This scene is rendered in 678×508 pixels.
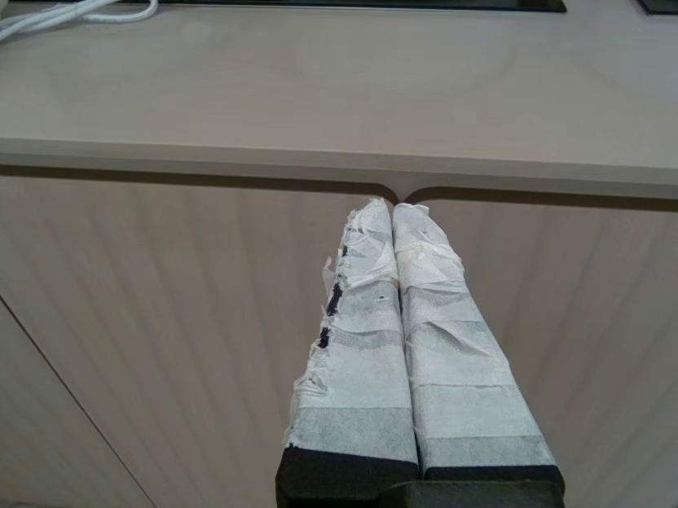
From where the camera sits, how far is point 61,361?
65.6 centimetres

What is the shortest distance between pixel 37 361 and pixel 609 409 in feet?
2.24

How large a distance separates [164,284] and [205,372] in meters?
0.16

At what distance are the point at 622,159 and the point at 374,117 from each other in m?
0.18

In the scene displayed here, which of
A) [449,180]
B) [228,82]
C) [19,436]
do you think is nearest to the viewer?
[449,180]

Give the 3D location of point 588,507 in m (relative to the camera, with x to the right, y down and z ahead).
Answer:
(0.370, 0.376, 0.773)

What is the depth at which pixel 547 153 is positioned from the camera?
1.244 ft

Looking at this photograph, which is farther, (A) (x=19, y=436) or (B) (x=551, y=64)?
(A) (x=19, y=436)

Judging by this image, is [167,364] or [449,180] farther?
[167,364]

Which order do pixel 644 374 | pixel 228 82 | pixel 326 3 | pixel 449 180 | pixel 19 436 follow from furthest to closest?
pixel 19 436 → pixel 326 3 → pixel 644 374 → pixel 228 82 → pixel 449 180

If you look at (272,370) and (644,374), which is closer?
(644,374)

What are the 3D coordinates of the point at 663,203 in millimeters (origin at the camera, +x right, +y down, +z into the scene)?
(237, -37, 382)

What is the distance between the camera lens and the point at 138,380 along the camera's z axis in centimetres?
66.7

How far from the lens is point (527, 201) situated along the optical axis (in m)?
0.40

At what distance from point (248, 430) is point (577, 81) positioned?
581mm

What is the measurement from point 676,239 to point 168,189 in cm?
40.0

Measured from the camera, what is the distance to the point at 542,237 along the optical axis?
0.42 meters

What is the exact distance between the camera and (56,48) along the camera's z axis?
529 millimetres

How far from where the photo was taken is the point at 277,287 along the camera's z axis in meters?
0.50

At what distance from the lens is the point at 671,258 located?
0.41 meters

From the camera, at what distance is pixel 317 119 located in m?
0.42

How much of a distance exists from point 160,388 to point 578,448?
52.7 cm

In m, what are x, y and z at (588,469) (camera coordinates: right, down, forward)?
(0.326, 0.282, 0.683)
